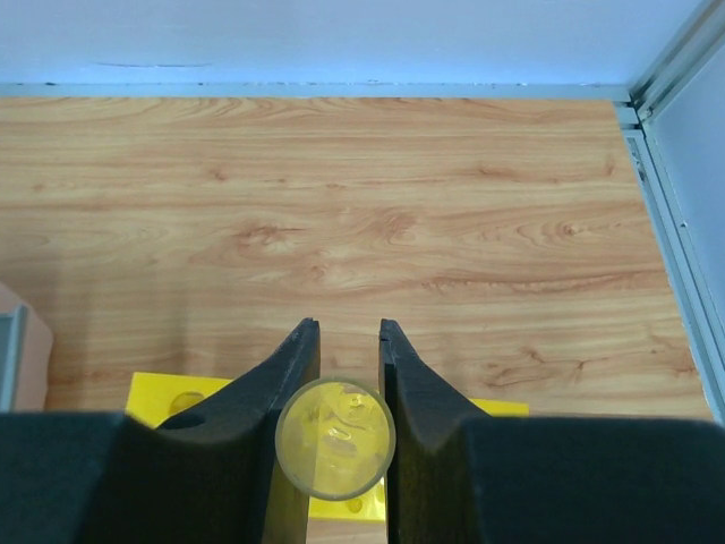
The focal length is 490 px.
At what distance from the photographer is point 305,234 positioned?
0.42 meters

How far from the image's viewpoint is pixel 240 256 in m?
0.41

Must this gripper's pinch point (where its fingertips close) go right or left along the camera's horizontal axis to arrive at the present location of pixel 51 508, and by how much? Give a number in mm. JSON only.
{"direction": "left", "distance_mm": 17}

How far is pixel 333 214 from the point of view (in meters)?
0.43

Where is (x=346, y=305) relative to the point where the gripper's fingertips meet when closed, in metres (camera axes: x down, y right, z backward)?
(0.008, -0.010, -0.246)

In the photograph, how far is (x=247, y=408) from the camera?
0.266 feet

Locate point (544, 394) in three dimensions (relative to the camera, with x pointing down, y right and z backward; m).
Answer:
(0.096, 0.143, -0.379)

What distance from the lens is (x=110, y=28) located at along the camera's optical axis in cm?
41.1

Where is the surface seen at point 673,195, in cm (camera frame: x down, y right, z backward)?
(-8.1, 33.2, -50.9)

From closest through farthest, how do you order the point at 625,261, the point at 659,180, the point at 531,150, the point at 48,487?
the point at 48,487 < the point at 625,261 < the point at 531,150 < the point at 659,180

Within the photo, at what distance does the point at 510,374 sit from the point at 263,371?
0.32 metres

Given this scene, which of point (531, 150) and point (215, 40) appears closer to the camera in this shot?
point (215, 40)

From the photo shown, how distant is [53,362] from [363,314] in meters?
0.23

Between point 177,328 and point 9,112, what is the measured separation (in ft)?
0.87

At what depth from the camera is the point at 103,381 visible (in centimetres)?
36.0

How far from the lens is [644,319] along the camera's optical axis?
1.343 ft

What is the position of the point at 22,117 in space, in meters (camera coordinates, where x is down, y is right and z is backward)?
(-0.140, -0.307, -0.440)

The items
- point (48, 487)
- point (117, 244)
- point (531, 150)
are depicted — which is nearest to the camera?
point (48, 487)

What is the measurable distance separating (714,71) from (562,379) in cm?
33.2

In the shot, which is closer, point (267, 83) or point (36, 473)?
point (36, 473)

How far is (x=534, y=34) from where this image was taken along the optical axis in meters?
0.45

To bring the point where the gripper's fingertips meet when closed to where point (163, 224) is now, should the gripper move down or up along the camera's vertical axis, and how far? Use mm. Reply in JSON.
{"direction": "up", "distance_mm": 58}

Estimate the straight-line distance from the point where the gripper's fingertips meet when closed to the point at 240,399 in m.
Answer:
0.07

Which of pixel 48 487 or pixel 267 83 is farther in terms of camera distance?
pixel 267 83

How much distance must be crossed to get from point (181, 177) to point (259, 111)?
0.10 metres

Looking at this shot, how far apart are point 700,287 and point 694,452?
1.782 feet

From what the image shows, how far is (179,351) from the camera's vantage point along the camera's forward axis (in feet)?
1.22
